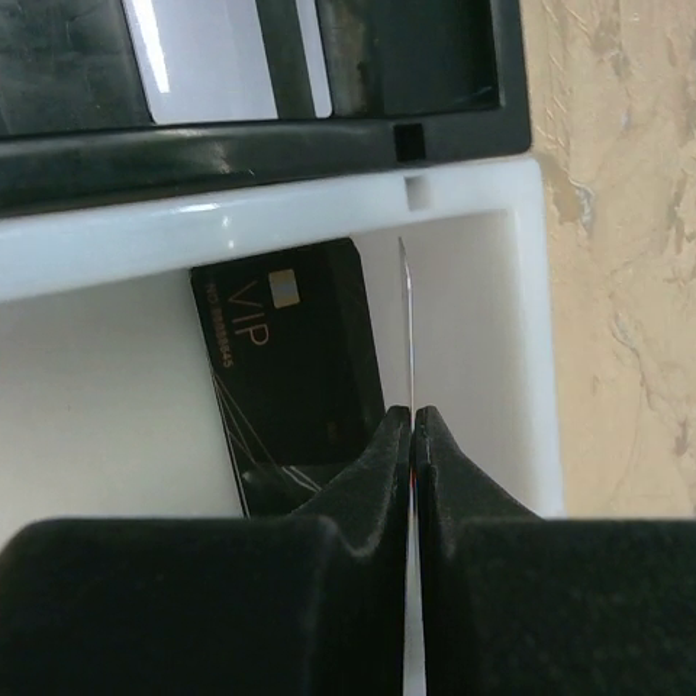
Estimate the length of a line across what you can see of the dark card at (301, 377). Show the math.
True size: about 5.2 cm
Endpoints: (217, 394), (376, 363)
Size in the image = sqrt((376 - 217)^2 + (394 - 363)^2) = 162 px
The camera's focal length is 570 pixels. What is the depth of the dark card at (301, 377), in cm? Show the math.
Depth = focal length * true size / size in the image = 570 * 5.2 / 162 = 18.3 cm
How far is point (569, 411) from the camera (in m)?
0.27
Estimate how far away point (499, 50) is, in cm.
11.6
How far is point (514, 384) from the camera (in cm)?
13.9
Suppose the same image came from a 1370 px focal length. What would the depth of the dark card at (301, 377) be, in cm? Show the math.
Depth = focal length * true size / size in the image = 1370 * 5.2 / 162 = 44.0 cm
